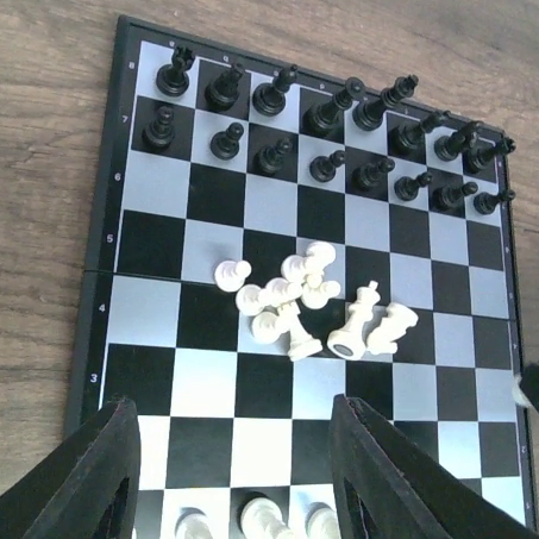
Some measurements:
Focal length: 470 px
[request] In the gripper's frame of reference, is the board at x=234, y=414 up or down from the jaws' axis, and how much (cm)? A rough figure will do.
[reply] 9 cm down
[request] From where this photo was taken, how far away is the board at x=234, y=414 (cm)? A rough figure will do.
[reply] ~23 cm
